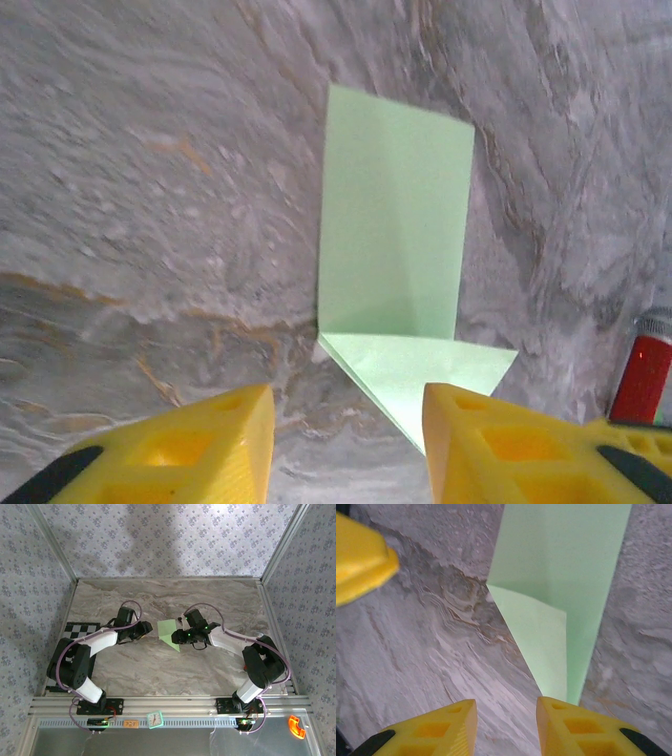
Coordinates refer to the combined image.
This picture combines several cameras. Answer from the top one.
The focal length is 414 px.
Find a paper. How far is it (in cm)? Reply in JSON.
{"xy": [394, 230], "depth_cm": 19.6}
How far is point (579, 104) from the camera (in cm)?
32.3
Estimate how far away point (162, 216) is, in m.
0.125
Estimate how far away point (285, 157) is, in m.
0.152
